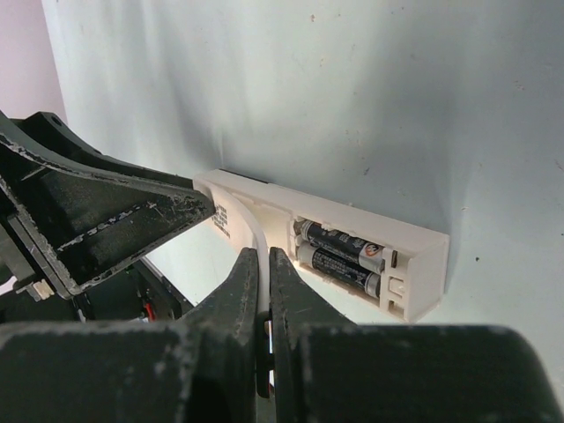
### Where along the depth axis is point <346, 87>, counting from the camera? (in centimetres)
15.3cm

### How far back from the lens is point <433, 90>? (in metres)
0.127m

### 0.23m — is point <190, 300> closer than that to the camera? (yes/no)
no

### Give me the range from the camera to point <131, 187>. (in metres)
0.189m

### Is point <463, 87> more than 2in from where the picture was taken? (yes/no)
yes

